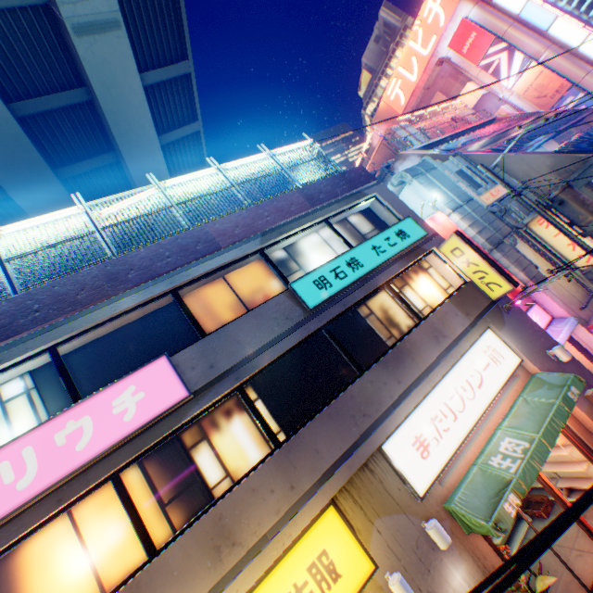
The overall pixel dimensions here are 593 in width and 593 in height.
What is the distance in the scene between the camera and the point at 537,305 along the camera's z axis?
45.0 ft

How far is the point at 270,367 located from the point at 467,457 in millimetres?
5359

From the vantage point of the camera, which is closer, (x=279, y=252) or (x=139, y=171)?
(x=279, y=252)

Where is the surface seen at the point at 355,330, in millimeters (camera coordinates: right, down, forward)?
(1761, 1012, 8875)

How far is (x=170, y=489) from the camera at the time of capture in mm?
5988

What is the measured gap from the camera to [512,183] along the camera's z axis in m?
17.8

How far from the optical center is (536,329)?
962 centimetres

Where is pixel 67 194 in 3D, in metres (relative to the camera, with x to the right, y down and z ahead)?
(-12.19, -5.44, 15.77)

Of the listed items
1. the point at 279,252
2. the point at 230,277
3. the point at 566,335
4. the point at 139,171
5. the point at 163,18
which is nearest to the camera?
the point at 230,277

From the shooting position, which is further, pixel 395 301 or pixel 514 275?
pixel 514 275

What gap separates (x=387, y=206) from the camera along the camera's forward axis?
36.8 ft

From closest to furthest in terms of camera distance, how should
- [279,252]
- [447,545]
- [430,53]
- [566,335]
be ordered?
[447,545] → [279,252] → [566,335] → [430,53]

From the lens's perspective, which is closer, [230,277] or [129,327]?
[129,327]

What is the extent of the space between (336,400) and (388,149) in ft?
82.7

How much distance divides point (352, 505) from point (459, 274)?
7.92 meters

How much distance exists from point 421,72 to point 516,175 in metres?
29.6

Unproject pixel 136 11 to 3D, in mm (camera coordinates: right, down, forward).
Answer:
(-7202, -12838, 13359)

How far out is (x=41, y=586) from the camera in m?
4.97

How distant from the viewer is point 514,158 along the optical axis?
1739 centimetres

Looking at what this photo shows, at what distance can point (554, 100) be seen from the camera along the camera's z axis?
2942 centimetres

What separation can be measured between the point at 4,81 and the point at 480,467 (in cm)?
2158

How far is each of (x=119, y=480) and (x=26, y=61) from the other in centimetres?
1680

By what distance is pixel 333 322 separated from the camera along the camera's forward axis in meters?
8.83
